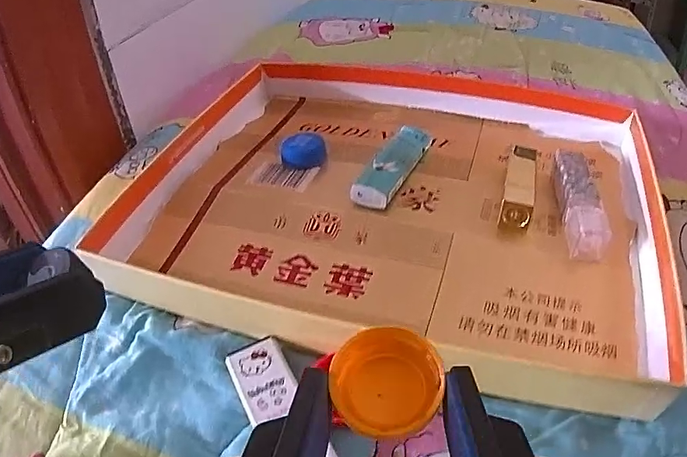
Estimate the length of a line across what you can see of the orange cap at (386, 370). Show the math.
Physical span: about 3.0 cm
Endpoints: (386, 326), (386, 440)
Span in pixels = 440 - 326 = 114 px
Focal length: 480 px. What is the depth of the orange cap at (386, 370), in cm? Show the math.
Distance from the camera = focal length * physical span / span in pixels = 480 * 3.0 / 114 = 12.6 cm
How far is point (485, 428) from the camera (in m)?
0.09
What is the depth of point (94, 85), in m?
0.32
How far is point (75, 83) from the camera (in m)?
0.30
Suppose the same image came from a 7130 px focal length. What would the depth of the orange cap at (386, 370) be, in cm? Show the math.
Distance from the camera = focal length * physical span / span in pixels = 7130 * 3.0 / 114 = 187.6 cm
